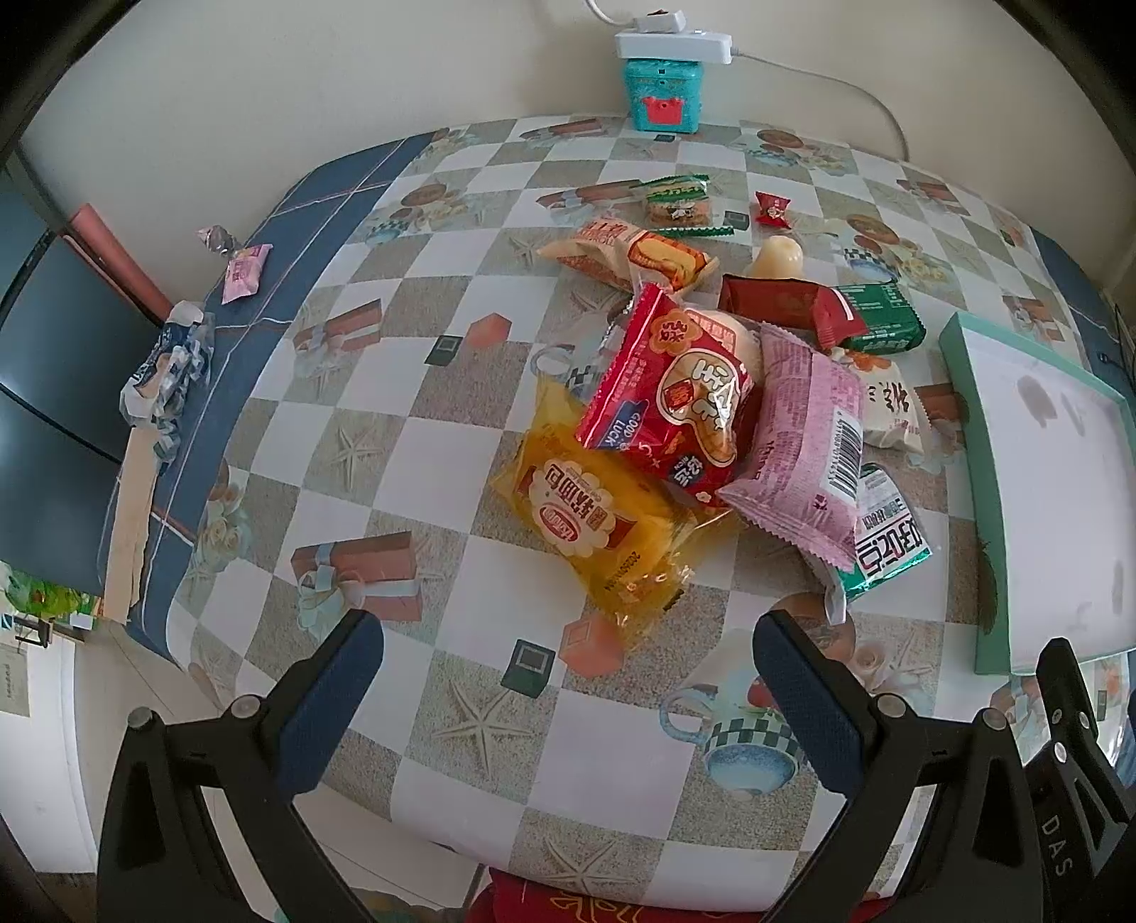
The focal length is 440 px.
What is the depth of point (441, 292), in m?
0.295
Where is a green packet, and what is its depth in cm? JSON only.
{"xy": [889, 533], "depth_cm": 16.1}
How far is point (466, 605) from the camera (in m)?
0.209
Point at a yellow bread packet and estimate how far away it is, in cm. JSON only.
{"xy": [613, 520], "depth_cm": 16.1}
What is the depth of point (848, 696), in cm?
6.5
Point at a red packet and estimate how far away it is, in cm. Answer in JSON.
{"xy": [668, 398], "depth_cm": 15.3}
